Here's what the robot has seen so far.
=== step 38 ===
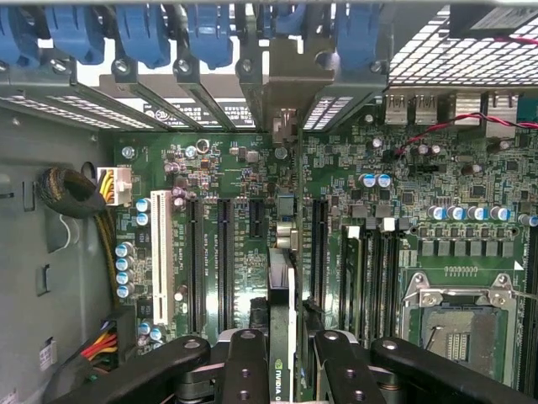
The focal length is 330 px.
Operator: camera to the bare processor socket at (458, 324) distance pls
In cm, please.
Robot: 22.0 cm, roughly.
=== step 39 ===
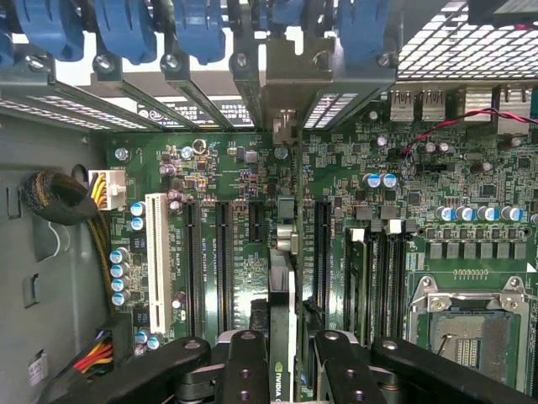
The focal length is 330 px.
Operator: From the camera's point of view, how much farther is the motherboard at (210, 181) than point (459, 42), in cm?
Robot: 9.1 cm behind.
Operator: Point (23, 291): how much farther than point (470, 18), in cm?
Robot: 7.3 cm, approximately.
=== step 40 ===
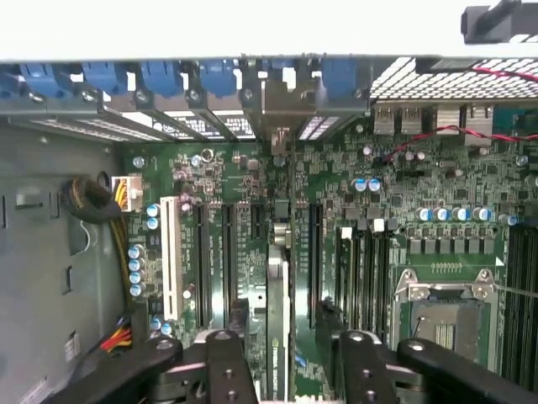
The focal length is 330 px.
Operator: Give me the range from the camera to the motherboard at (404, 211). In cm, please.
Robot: 23.5 cm.
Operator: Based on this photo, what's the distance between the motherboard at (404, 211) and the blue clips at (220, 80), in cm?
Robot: roughly 17.2 cm
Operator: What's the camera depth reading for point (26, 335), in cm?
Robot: It's roughly 15.2 cm from the lens.
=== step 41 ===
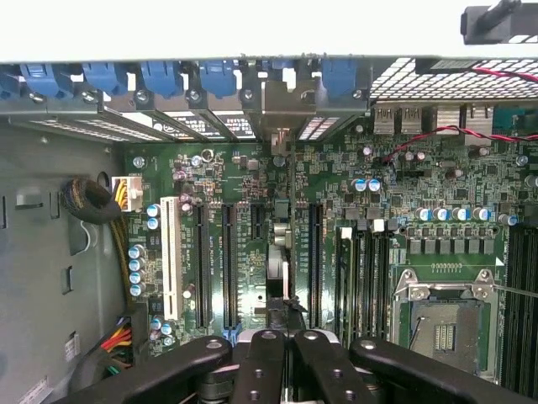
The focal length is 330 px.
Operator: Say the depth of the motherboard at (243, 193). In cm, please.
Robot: Somewhere near 23.7 cm.
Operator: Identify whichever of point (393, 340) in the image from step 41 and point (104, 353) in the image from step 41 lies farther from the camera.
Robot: Looks like point (393, 340) in the image from step 41.
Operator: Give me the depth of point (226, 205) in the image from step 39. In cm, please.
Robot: Close to 20.8 cm.
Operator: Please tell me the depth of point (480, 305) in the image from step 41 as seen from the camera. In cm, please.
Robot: I'd say 23.6 cm.
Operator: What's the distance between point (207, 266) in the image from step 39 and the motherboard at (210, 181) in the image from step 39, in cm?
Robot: About 5.5 cm apart.
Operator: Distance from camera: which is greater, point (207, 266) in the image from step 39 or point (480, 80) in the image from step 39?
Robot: Point (207, 266) in the image from step 39 lies farther out.
